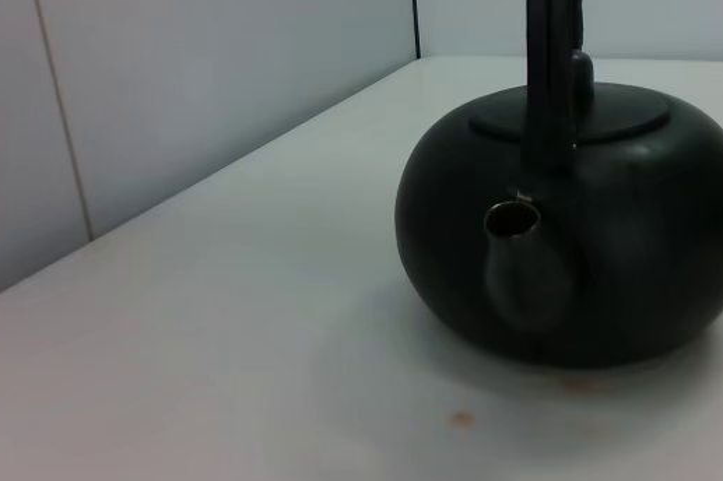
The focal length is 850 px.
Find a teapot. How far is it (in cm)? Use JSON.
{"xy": [596, 237], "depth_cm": 27.8}
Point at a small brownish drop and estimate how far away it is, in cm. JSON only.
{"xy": [459, 417], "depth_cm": 29.8}
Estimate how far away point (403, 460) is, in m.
0.28
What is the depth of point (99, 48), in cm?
47.8
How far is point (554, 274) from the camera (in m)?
0.26
